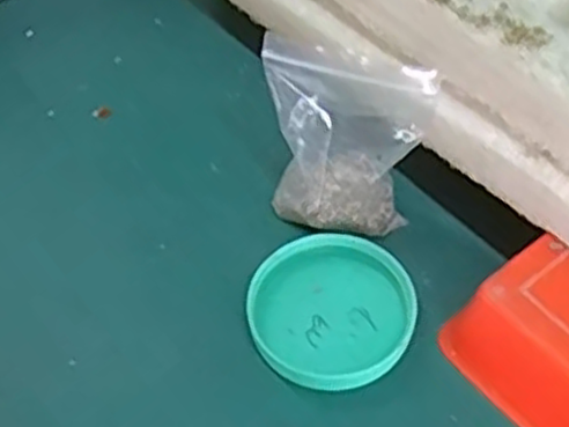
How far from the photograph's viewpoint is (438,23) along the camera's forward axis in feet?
1.03

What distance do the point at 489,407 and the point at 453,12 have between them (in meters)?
0.15

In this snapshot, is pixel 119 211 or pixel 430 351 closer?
pixel 430 351

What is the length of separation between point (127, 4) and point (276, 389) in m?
0.25

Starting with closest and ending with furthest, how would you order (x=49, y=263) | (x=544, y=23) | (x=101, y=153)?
1. (x=544, y=23)
2. (x=49, y=263)
3. (x=101, y=153)

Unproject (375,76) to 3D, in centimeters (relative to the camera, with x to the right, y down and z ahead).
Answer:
(3.5, -5.2, 32.1)

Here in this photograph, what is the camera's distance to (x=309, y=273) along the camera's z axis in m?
0.35

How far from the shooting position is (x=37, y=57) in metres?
0.45

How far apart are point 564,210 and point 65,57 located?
27.4 centimetres

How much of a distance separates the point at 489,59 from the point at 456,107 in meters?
0.03

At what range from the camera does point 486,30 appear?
0.30 metres

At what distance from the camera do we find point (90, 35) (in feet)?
1.50

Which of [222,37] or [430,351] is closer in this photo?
[430,351]

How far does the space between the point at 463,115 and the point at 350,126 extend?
0.167 ft

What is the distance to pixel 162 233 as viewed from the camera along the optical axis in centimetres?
38.3

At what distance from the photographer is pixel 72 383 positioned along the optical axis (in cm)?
33.3

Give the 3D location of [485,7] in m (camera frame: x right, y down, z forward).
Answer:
(0.073, -0.075, 0.304)

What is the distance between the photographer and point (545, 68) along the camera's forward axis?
0.934 ft

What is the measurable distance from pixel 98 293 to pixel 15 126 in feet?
0.36

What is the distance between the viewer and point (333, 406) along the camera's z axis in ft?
1.06

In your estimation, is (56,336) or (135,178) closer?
(56,336)

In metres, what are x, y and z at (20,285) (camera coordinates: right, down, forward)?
(-0.113, 0.031, 0.367)

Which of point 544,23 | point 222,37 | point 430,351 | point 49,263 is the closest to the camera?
point 544,23
